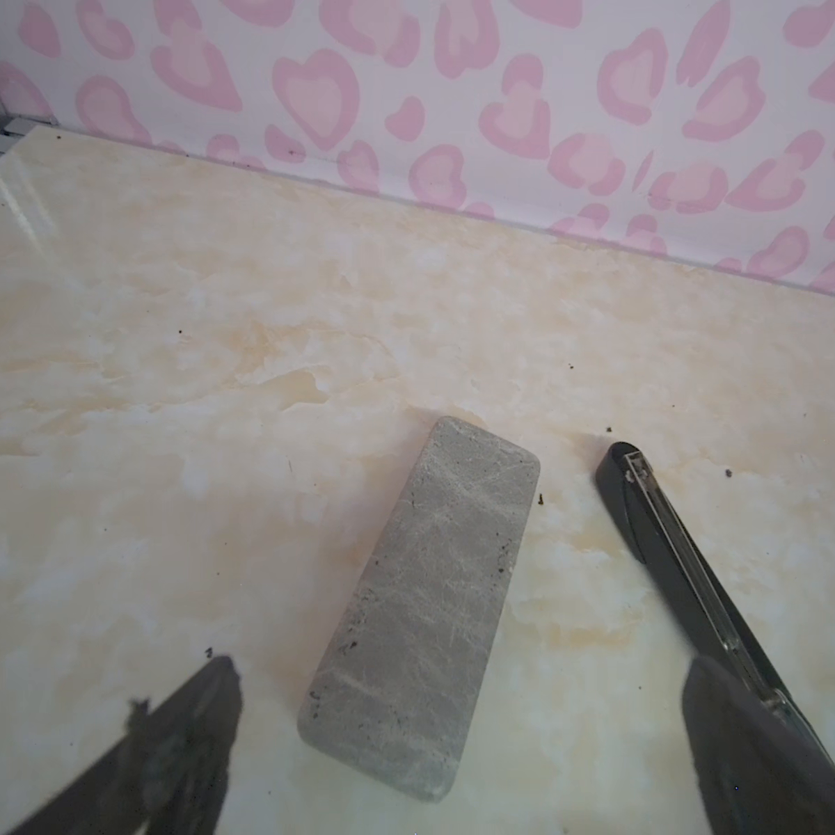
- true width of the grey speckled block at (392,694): 6.5 centimeters
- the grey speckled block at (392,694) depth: 18.8 centimeters
